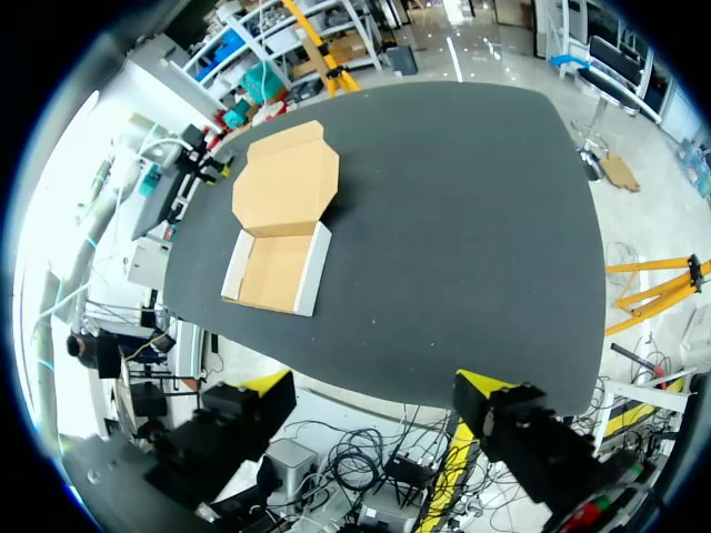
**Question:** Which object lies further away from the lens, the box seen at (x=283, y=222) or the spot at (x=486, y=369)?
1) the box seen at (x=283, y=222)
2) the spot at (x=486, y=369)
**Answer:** 1

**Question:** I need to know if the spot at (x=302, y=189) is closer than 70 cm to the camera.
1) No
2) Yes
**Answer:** 2

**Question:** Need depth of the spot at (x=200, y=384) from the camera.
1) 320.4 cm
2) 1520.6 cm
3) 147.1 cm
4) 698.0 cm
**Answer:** 3

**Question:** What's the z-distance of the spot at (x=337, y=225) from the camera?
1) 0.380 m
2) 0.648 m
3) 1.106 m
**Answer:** 1

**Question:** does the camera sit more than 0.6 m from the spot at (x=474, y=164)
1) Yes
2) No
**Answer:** 2

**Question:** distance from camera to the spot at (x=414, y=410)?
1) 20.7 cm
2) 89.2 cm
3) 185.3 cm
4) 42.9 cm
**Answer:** 2

